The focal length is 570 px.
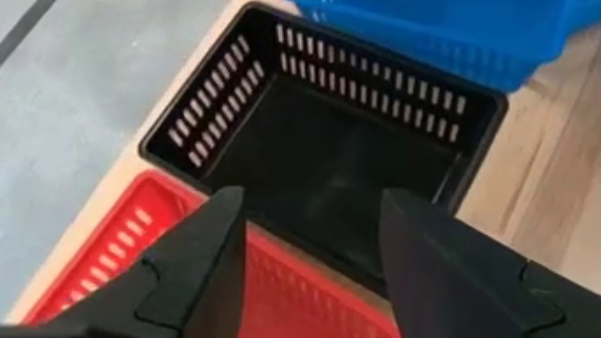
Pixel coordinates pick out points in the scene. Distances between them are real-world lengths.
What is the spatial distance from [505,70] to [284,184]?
13.8 cm

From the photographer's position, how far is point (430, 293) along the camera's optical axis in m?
0.09

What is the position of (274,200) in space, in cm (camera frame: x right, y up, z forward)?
(-1.6, -1.8, 33.5)

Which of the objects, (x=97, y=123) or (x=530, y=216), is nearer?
(x=530, y=216)

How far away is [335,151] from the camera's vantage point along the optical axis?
336 millimetres

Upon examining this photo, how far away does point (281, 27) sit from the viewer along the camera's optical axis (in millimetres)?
325

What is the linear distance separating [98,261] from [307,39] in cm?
16.4

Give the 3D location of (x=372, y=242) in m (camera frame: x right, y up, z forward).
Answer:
(0.038, -0.039, 0.314)

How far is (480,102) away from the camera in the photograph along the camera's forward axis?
28.4 centimetres

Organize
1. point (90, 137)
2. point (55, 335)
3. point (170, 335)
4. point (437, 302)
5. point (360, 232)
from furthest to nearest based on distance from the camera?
point (90, 137) → point (360, 232) → point (437, 302) → point (170, 335) → point (55, 335)

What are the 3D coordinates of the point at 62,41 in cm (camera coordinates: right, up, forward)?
(-76.4, 40.9, 174.9)

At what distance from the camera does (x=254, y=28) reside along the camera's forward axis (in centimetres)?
33.2

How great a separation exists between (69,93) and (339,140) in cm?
151.0

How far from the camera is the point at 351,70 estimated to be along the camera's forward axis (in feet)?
1.06

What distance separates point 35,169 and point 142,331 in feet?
5.48

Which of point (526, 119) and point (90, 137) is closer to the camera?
point (526, 119)

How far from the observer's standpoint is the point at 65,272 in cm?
26.7

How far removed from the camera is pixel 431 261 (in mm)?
83

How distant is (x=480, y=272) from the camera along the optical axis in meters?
0.07

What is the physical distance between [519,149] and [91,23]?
1604mm

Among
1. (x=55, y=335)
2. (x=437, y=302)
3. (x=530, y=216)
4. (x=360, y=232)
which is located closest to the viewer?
(x=55, y=335)

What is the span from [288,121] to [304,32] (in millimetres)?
59

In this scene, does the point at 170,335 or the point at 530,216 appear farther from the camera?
the point at 530,216
